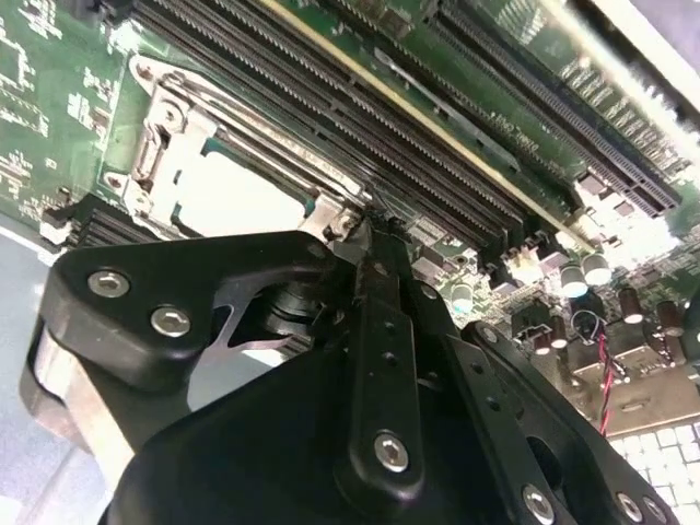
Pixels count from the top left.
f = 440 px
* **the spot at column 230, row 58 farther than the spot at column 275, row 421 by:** 5.7 centimetres.
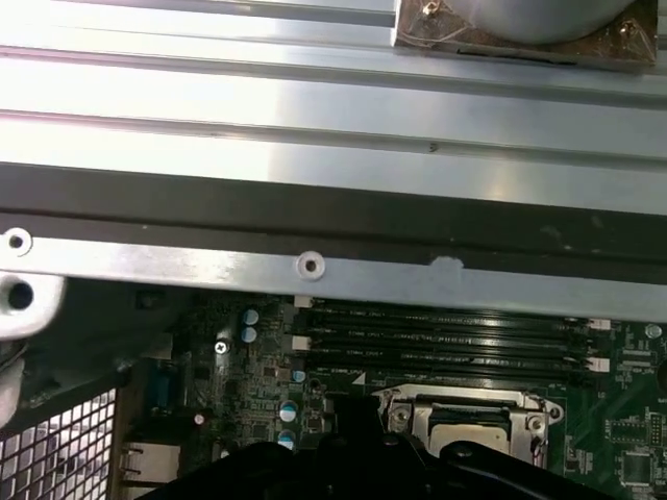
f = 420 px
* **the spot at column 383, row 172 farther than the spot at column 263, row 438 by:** 3.8 centimetres.
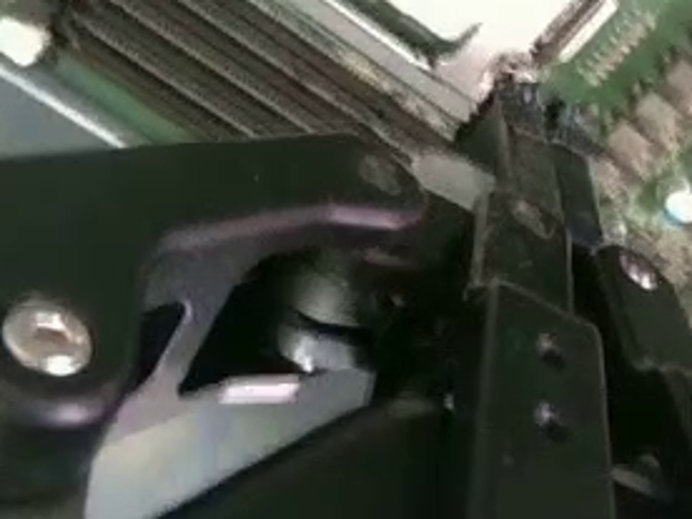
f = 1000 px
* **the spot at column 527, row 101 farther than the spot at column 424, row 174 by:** 3.0 centimetres.
